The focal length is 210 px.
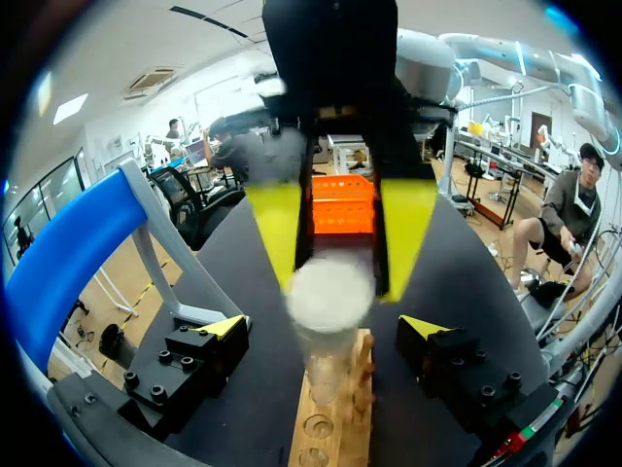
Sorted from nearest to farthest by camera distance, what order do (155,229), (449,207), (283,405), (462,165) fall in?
(155,229) → (283,405) → (449,207) → (462,165)

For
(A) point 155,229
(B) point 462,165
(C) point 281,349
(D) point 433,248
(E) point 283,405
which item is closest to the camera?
(A) point 155,229

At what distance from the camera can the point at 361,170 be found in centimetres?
223.5

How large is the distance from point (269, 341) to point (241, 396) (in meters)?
0.093

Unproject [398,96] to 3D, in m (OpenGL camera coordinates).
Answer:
(0.043, 0.080, -0.085)

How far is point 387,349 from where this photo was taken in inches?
9.32

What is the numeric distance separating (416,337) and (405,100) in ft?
0.392

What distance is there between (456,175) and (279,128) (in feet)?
12.930

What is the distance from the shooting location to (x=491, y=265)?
322 millimetres

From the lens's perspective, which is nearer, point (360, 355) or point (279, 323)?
point (360, 355)

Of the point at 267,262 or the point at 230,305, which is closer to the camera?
the point at 230,305

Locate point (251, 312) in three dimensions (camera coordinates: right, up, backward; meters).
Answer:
(-0.112, -0.112, -0.306)

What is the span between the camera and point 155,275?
0.754ft

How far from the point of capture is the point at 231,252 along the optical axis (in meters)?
0.438

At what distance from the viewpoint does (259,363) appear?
23.5 centimetres

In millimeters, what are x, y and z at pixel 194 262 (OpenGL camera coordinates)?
(-147, -22, -210)

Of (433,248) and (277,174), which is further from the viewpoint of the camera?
(433,248)

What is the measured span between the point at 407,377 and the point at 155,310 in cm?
180.7

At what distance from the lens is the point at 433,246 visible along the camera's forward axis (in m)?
0.390

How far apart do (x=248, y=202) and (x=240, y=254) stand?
11.05 inches

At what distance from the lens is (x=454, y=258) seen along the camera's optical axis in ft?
1.170

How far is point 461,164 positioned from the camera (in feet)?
11.718

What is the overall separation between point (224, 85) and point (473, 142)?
6317 mm
